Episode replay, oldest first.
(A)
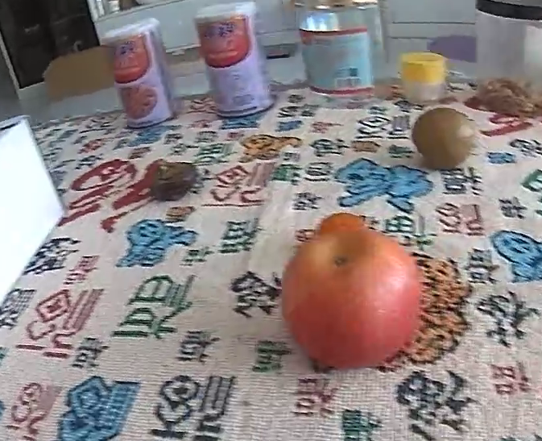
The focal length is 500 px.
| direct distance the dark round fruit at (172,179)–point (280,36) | 2589 millimeters |
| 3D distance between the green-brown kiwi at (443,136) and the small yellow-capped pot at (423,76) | 149 millimeters |
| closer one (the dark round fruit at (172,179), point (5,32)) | the dark round fruit at (172,179) |
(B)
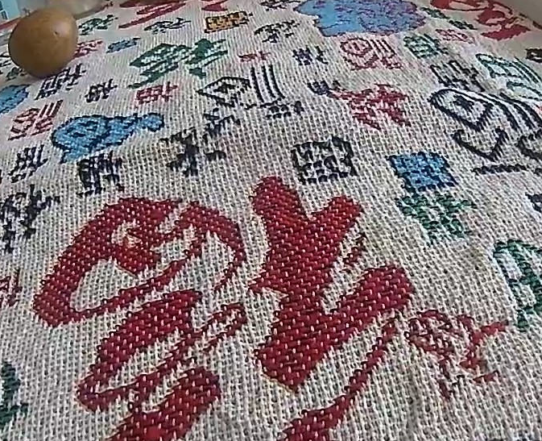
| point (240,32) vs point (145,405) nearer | point (145,405) |
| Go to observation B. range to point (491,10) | 347 millimeters |
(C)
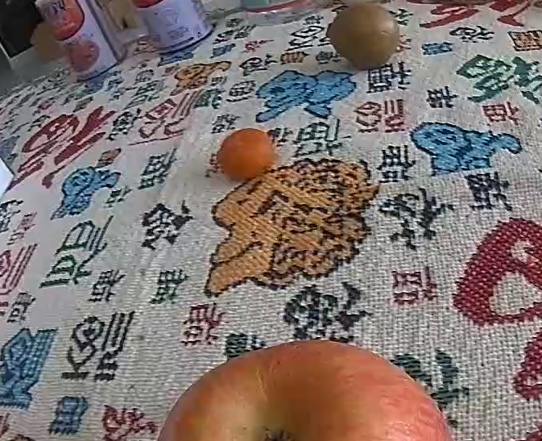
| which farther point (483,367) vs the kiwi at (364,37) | the kiwi at (364,37) |
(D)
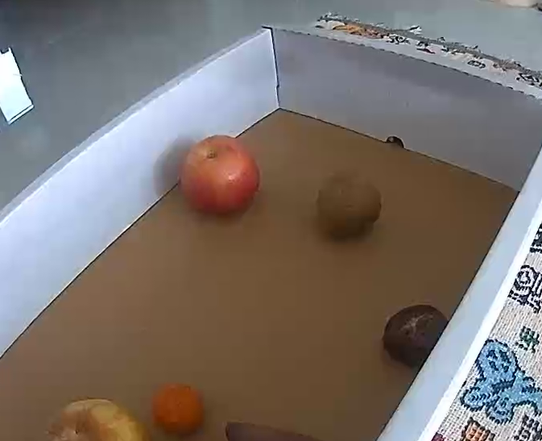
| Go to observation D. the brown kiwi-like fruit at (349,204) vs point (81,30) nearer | the brown kiwi-like fruit at (349,204) |
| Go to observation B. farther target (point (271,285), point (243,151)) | point (243,151) |
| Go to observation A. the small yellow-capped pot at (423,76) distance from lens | 473 millimeters |
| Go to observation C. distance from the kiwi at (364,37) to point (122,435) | 286 millimeters |
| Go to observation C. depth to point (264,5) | 462 millimeters |
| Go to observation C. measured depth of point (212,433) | 88 millimeters |
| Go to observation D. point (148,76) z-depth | 2007 millimeters |
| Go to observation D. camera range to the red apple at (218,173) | 394 millimeters |
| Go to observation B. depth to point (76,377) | 132 millimeters |
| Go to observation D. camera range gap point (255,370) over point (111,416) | 66 millimeters |
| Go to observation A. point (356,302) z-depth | 204 millimeters |
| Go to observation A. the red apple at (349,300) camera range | 204 millimeters |
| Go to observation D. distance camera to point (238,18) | 2338 millimeters |
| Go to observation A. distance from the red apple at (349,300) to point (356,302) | 3 millimeters |
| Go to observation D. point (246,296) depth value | 356 millimeters |
